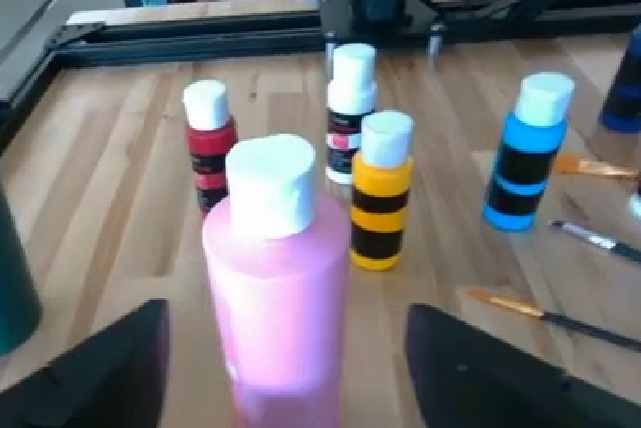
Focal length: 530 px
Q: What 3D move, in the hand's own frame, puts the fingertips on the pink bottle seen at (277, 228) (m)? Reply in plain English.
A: Should be 0.001 metres left, 0.005 metres up and 0.055 metres forward.
